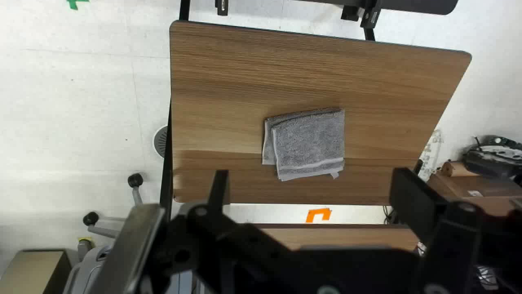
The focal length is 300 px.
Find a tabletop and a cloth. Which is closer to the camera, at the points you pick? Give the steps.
Tabletop: pixel (252, 69), depth ≈ 60.9 cm
Cloth: pixel (309, 141), depth ≈ 71.3 cm
Comparison: 60.9 < 71.3
Closer to the camera: tabletop
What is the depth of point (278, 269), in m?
0.078
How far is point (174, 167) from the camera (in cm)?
73.9
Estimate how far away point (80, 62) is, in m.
1.338
